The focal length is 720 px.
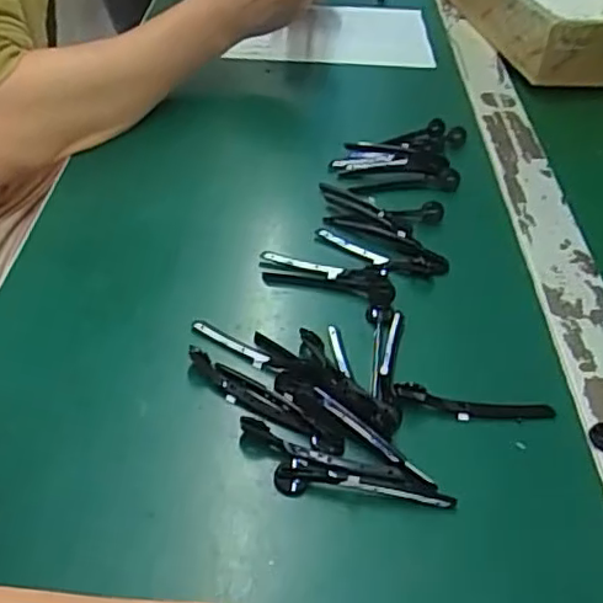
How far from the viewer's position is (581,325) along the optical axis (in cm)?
39.4

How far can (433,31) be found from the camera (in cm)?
68.8

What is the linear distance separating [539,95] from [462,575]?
47.0 centimetres

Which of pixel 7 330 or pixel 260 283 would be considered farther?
pixel 260 283

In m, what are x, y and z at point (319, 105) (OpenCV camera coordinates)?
(0.014, -0.163, 0.593)

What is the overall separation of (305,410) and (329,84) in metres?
0.377

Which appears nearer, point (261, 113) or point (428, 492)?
point (428, 492)

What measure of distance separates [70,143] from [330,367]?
0.257m

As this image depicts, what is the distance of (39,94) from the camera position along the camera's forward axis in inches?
17.63

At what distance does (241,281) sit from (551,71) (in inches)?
14.37

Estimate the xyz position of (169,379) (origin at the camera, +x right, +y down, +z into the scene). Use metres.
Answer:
(-0.066, 0.039, 0.357)

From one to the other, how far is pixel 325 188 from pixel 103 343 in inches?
7.27

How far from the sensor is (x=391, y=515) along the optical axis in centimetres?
30.5

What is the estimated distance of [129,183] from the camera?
47.7cm

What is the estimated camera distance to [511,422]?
340mm

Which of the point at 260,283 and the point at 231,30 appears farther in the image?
the point at 231,30

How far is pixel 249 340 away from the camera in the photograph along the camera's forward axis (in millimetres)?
366

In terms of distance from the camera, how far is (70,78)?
1.508 feet

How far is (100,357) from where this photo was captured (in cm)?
36.3

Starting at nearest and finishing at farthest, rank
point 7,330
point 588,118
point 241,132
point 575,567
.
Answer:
point 575,567 → point 7,330 → point 241,132 → point 588,118

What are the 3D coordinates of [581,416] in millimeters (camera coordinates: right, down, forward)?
(130, 53, 346)

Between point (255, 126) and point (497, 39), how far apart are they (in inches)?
9.98

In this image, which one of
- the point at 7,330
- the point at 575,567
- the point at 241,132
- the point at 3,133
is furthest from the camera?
the point at 241,132
